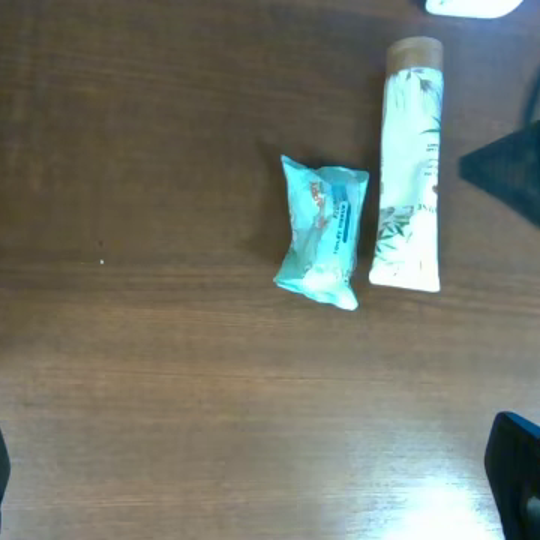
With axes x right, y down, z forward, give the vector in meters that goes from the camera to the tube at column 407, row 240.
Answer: 0.128, -0.025, 0.400
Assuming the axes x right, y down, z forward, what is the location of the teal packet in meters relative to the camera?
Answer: 0.062, -0.067, 0.401
